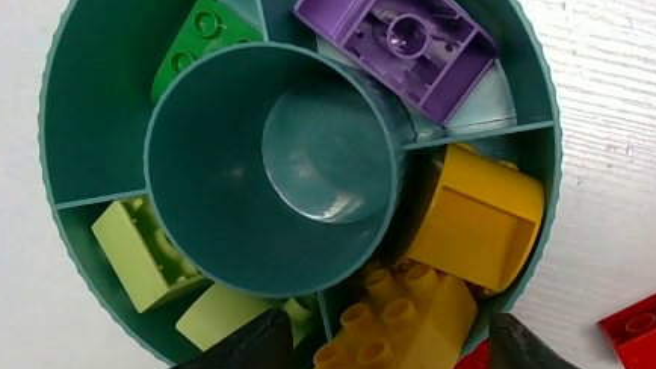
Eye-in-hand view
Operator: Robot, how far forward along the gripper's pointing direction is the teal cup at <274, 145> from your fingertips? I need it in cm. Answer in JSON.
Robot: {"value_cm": 9.9}
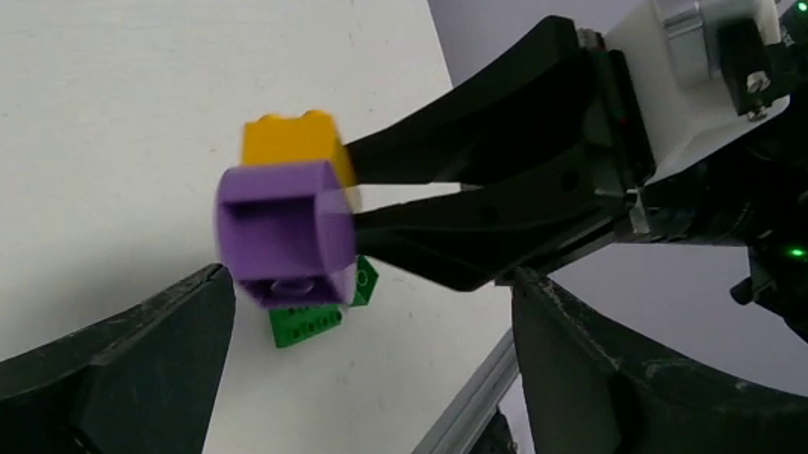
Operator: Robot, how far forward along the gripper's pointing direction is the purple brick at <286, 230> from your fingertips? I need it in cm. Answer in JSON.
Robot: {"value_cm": 2.6}
